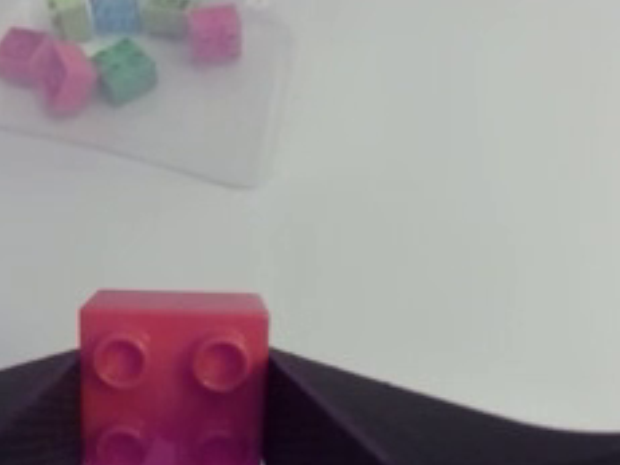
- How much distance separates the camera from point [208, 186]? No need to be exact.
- 336 mm
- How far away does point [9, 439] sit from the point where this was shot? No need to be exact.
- 56 mm
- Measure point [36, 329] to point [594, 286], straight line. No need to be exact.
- 308 mm
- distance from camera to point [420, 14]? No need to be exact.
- 429 mm
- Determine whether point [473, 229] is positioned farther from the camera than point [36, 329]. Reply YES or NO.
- YES
